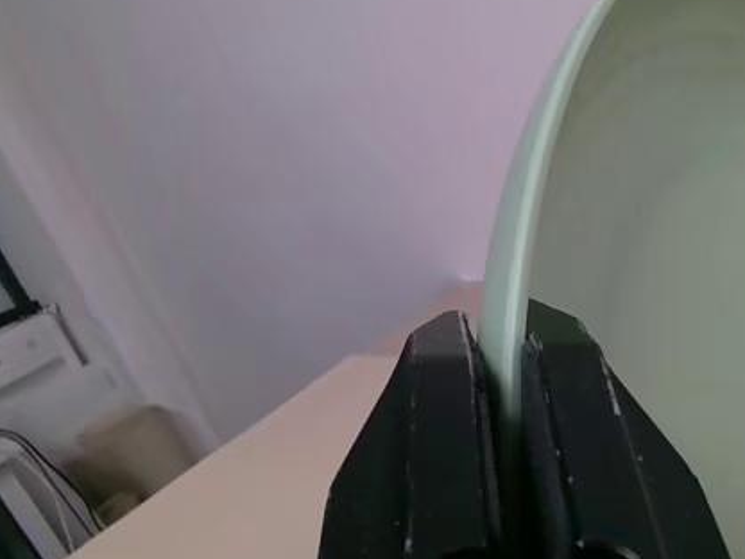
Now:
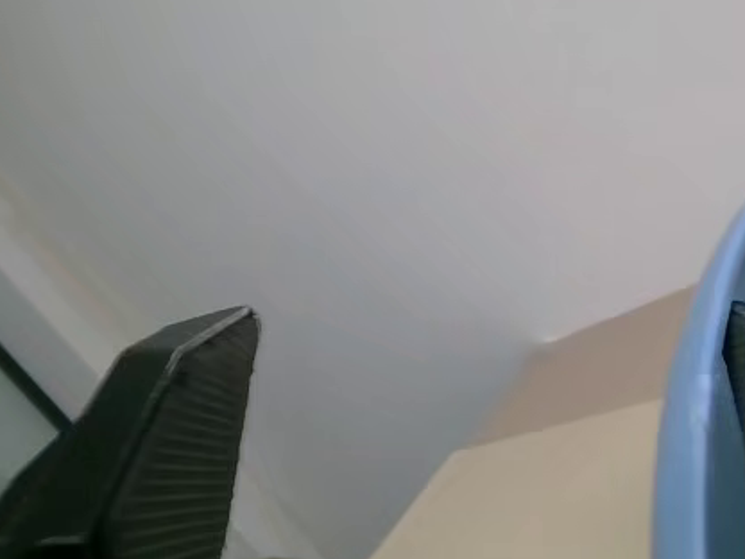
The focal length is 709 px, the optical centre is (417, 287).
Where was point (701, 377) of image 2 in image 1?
moved
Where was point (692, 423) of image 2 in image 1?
moved
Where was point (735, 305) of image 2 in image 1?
on the gripper
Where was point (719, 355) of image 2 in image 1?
on the gripper
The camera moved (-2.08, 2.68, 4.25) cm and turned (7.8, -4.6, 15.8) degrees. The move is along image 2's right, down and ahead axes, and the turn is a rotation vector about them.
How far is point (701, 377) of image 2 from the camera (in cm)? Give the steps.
Same point in image 1: it moved, so can't triangulate
Estimated depth ≈ 9.0 cm
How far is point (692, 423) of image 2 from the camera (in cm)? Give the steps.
Same point in image 1: it moved, so can't triangulate
Estimated depth ≈ 8.6 cm
